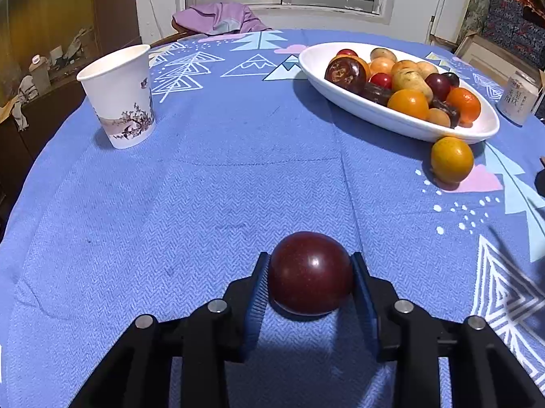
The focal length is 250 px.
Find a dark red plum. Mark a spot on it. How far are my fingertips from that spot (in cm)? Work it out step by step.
Where the fingertips would meet: pixel (309, 263), depth ≈ 13.1 cm
Dark red plum: pixel (310, 274), depth ≈ 9.6 cm
Ahead = object depth - fingertip depth = 9.6 - 13.1 = -3.5 cm
Right of the fingertips ≈ 0.1 cm
Down from the fingertips ≈ -0.5 cm
Distance = √(ahead² + right² + down²) = √((-3.5)² + 0.1² + (-0.5)²) = 3.5 cm
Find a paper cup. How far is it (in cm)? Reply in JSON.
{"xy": [120, 98], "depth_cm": 14.7}
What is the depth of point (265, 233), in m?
0.14
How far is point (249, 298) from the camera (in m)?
0.08
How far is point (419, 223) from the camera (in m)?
0.16
